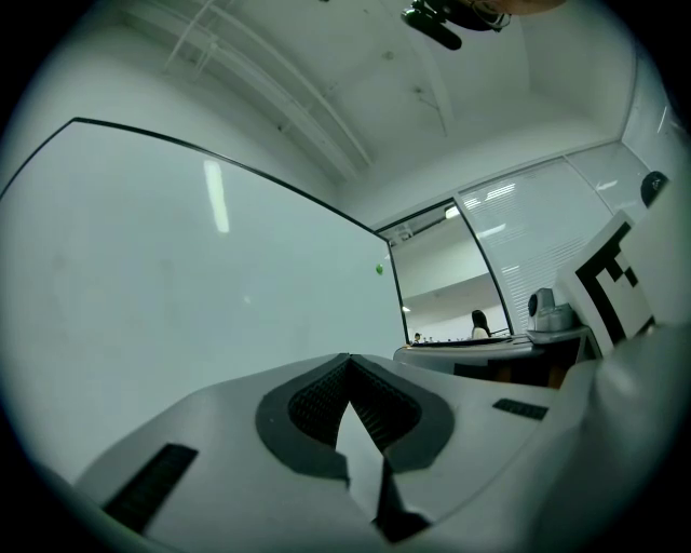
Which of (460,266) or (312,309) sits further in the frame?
(460,266)

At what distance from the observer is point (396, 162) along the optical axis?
171.0 cm

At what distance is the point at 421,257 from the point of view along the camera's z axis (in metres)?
2.922

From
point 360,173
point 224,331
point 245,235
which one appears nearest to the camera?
point 224,331

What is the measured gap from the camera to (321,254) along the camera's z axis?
38.5 centimetres

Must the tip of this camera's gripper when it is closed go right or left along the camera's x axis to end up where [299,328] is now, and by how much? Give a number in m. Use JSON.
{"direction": "left", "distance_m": 0.094}

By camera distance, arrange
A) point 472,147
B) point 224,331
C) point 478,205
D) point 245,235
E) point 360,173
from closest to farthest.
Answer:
point 224,331
point 245,235
point 478,205
point 472,147
point 360,173

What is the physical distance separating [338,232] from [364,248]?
10.5cm

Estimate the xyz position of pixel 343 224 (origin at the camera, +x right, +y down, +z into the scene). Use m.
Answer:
(-0.009, -0.158, 0.491)

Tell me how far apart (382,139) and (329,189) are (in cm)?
99.3

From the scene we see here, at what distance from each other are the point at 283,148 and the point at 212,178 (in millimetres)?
1728

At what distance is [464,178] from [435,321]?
232.0cm

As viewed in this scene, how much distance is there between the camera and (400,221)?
5.043 feet

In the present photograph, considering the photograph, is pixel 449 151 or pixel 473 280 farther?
pixel 473 280

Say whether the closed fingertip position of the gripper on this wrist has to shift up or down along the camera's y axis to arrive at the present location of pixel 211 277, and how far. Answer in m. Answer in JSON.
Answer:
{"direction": "up", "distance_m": 0.050}

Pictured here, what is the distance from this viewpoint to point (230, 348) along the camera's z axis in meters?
0.197

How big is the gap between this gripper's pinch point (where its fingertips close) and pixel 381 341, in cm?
33.4

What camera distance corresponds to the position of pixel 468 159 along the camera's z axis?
117.9cm

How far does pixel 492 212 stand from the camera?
959mm

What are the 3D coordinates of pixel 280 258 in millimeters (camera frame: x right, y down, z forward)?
(-132, -32, 309)

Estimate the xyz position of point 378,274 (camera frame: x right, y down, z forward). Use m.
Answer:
(0.101, 0.000, 0.513)

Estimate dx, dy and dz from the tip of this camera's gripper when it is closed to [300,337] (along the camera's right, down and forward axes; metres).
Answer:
(-0.091, 0.060, 0.167)

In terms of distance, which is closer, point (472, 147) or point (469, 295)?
point (472, 147)

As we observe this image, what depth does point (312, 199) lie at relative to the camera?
1.439ft

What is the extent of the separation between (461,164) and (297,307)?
1.896 metres

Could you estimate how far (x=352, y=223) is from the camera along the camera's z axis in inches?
20.74

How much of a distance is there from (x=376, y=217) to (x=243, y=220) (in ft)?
4.997
